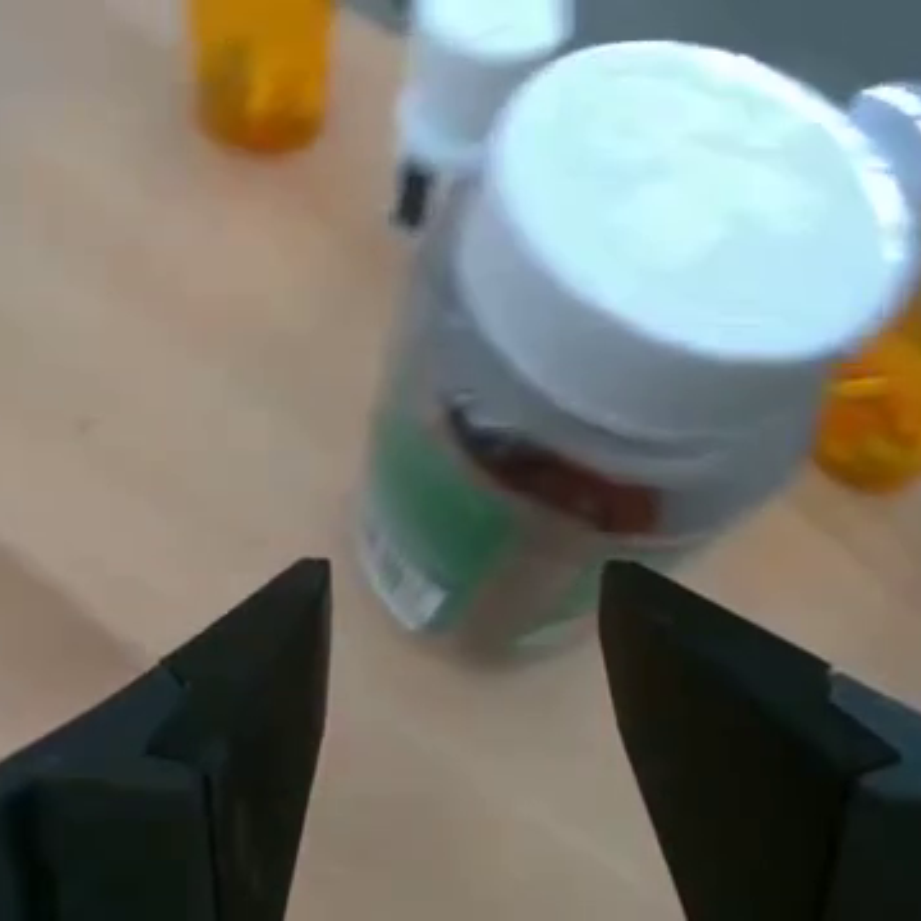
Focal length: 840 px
Input: How much is the distance from the white cap seen at x=684, y=264 to the translucent orange plastic medicine bottle seen at x=257, y=37 in cm?
Output: 17 cm
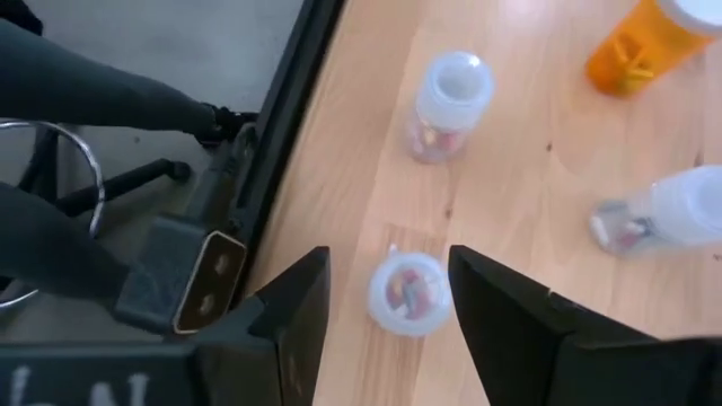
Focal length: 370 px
Input: How much is the distance from the white cap seen at x=457, y=88 to the translucent orange plastic medicine bottle seen at x=668, y=28 in cm?
Output: 12 cm
